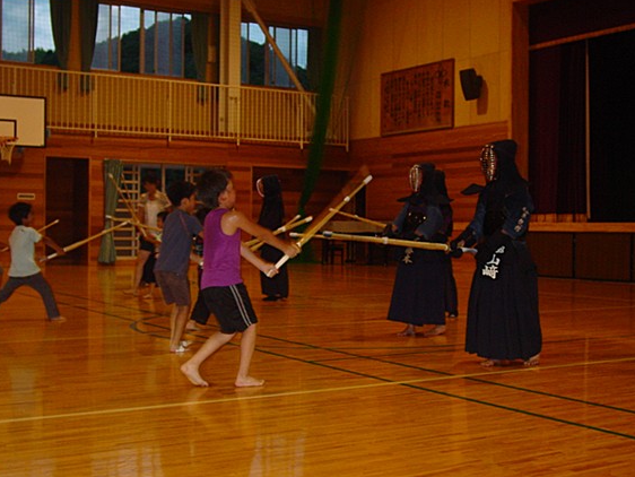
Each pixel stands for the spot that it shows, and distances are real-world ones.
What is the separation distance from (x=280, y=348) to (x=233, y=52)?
614 inches

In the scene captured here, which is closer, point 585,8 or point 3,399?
point 3,399

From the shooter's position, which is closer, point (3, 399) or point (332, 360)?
point (3, 399)

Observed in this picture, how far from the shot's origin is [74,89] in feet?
67.7

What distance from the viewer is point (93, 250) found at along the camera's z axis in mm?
20971

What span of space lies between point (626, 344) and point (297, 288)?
6.89 metres

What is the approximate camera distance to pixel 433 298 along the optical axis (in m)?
8.16

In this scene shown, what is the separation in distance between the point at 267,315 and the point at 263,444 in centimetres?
589

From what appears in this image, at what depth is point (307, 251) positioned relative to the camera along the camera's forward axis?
2155cm

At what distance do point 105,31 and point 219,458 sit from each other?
62.8ft

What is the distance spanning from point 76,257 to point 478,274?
16.8 metres

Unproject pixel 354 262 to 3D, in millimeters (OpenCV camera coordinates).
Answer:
(904, 598, 22057)

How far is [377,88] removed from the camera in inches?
873

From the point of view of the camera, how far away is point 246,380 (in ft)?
18.5

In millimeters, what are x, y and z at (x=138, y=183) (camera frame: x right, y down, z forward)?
(-4343, -1329, 21701)

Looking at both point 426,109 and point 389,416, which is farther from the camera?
point 426,109

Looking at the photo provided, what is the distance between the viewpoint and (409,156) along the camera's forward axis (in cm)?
2109

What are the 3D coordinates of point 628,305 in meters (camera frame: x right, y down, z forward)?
(4.11, 0.89, 11.83)

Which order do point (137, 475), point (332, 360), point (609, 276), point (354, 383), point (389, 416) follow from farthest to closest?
point (609, 276) → point (332, 360) → point (354, 383) → point (389, 416) → point (137, 475)

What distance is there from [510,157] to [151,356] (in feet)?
10.2

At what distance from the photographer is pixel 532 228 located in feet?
59.5

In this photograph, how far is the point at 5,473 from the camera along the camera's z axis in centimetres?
363

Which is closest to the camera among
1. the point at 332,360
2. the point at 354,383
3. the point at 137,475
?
the point at 137,475
